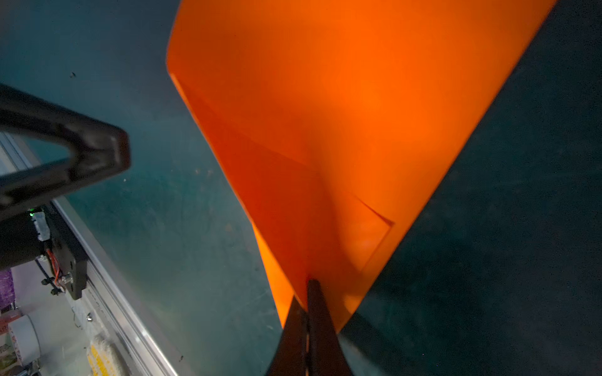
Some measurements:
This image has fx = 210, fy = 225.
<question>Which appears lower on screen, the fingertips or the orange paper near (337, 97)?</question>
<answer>the fingertips</answer>
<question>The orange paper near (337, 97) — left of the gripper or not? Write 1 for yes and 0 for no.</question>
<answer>0</answer>
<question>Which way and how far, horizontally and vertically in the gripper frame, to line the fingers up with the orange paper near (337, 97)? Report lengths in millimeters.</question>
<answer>right 13 mm / up 78 mm</answer>
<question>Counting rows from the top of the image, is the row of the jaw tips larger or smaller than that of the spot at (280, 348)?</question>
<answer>smaller</answer>
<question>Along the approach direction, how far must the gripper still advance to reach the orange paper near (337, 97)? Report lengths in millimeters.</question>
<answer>11 mm</answer>
